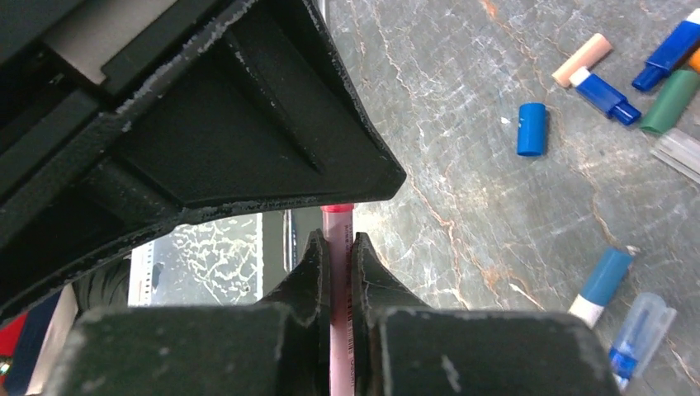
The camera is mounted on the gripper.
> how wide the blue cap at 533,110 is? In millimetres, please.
16 millimetres
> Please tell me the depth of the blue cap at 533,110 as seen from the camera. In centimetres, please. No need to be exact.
22 centimetres
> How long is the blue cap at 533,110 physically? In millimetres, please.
33 millimetres
